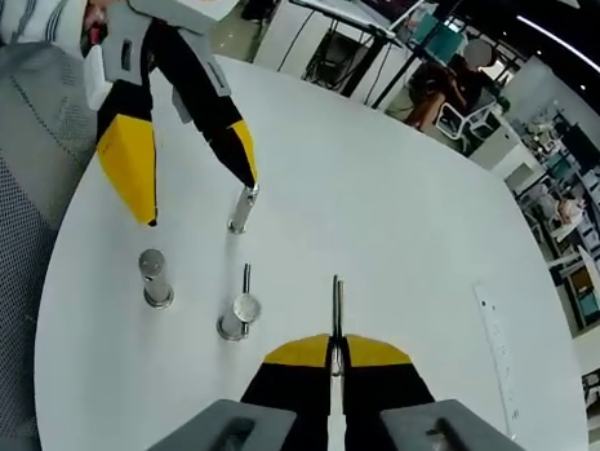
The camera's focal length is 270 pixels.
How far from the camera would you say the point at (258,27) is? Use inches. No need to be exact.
~108 inches.
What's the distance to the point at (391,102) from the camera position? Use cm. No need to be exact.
~212 centimetres.
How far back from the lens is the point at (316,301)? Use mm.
~265 millimetres.
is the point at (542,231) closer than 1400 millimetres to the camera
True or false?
False.
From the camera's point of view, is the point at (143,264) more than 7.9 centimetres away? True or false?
True.
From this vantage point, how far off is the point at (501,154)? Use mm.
~2524 millimetres.
